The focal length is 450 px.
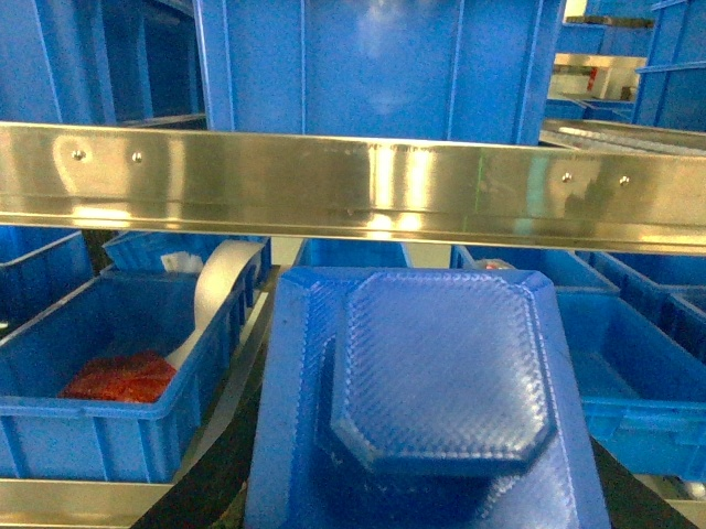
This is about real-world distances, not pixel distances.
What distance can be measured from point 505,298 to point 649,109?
4.711 ft

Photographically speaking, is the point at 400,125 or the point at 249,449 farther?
the point at 400,125

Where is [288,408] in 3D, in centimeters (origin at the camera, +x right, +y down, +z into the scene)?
(-1.1, 1.9, 6.4)

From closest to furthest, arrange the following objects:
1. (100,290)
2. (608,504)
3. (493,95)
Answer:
(608,504), (493,95), (100,290)

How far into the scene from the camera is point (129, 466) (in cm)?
66.4

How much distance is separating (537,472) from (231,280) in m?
1.000

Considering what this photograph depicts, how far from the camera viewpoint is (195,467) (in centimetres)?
6.2

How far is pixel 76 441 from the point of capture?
25.15 inches

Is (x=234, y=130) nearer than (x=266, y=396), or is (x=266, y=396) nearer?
(x=266, y=396)

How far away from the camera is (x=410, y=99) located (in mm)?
410

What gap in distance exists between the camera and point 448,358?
0.209ft

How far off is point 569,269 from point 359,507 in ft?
4.748

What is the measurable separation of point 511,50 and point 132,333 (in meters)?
1.035

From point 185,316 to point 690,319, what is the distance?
1191 millimetres

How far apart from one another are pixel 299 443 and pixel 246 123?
0.402 m

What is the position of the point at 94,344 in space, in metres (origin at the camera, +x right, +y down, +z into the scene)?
(-0.607, 0.155, 1.005)

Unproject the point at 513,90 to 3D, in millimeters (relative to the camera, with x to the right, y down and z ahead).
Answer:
(138, -171, 409)

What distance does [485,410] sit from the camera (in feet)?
0.201

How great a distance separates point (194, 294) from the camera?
1.061 metres

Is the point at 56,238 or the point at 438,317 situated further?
the point at 56,238

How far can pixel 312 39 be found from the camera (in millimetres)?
386

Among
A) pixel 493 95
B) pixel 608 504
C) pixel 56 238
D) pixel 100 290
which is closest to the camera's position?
pixel 608 504

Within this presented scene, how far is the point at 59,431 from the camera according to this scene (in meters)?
0.632
